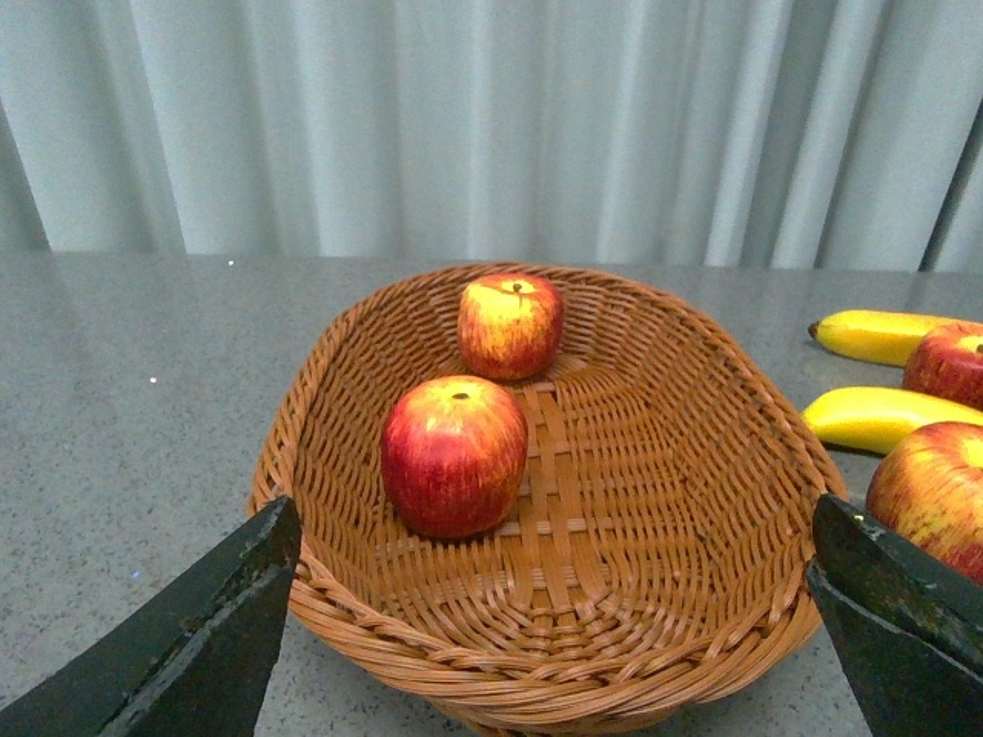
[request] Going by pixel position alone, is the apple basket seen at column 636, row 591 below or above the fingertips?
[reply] Below
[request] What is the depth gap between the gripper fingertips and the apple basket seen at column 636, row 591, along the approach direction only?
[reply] 10.2 centimetres
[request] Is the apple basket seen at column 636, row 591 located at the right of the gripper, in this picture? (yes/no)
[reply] Yes
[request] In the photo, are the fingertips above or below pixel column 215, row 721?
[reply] Above
